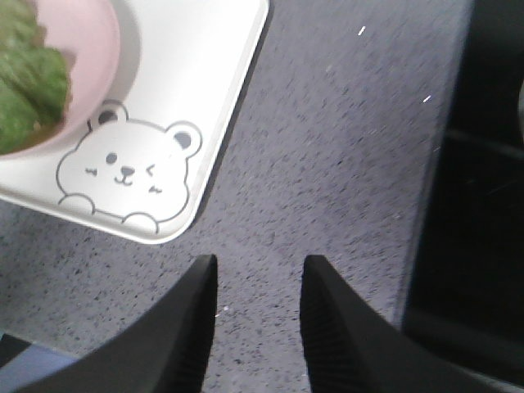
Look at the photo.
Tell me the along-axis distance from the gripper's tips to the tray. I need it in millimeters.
224 mm
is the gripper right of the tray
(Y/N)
Y
